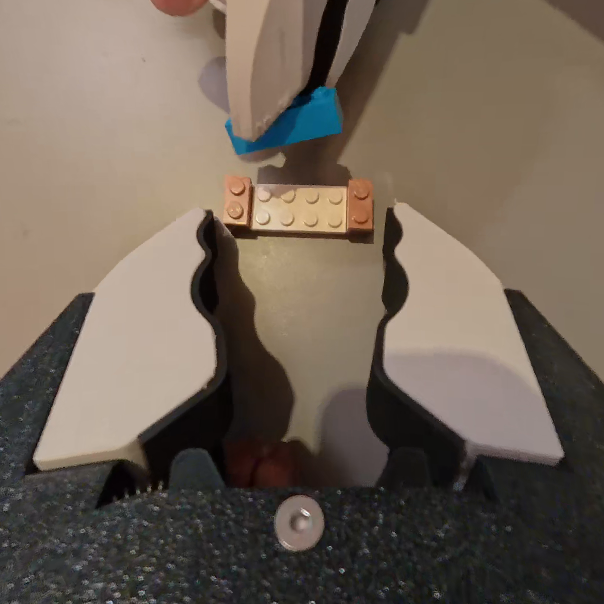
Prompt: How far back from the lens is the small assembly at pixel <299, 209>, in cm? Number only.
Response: 13.6

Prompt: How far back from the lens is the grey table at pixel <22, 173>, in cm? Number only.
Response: 14.5

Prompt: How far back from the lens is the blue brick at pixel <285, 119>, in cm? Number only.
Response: 10.8

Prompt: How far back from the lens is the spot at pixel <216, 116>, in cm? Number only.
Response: 14.6

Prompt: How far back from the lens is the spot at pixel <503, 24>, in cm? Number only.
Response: 14.6

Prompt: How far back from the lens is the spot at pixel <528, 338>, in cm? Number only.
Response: 8.1

